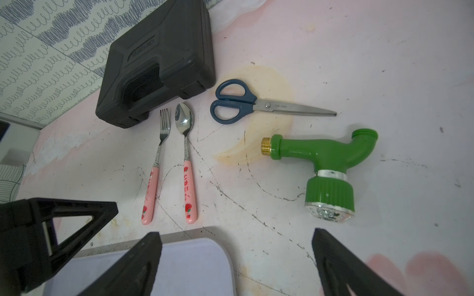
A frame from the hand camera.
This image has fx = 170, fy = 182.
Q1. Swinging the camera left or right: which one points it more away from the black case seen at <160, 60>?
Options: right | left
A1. right

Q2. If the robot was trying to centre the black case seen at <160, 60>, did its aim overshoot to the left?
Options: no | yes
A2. no

